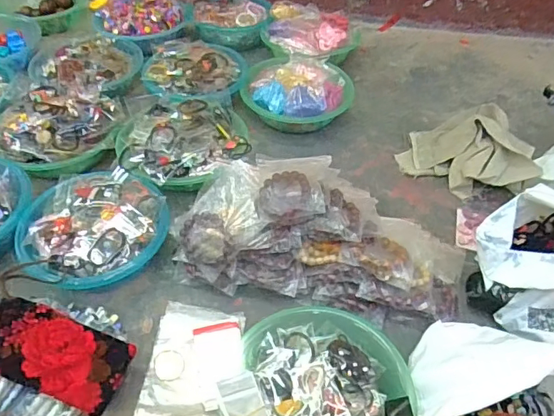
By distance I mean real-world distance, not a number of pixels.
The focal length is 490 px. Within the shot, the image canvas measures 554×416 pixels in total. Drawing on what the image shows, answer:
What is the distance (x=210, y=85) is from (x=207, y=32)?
291 millimetres

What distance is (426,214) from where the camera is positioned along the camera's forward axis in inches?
36.10

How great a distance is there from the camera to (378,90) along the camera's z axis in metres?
1.175

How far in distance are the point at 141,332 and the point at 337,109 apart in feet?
1.975

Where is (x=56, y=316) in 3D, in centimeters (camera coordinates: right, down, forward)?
(-28.8, 14.1, 64.6)

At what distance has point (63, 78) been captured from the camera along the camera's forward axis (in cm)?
100.6

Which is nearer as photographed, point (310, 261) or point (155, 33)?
point (310, 261)

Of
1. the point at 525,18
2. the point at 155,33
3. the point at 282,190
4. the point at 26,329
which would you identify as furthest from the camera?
the point at 525,18

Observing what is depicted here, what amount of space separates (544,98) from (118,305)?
1.084 metres

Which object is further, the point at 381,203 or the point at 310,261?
the point at 381,203

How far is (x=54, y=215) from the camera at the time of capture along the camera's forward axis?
0.769 m

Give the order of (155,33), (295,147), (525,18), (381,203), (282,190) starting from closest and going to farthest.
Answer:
(282,190)
(381,203)
(295,147)
(155,33)
(525,18)

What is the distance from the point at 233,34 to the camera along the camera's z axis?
124.4 cm

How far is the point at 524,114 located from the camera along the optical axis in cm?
114.5

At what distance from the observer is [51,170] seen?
88.4cm

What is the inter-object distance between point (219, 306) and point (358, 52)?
32.21 inches

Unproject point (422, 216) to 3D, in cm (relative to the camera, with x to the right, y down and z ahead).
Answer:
(27.2, 1.7, 91.0)

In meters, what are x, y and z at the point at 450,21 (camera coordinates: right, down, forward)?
(0.506, -0.541, 1.416)

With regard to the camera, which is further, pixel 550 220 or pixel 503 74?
pixel 503 74

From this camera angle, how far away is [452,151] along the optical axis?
0.974 metres

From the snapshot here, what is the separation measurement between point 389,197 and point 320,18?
0.542 meters

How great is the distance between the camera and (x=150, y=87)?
1.044m

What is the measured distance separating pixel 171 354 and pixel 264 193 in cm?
27.3
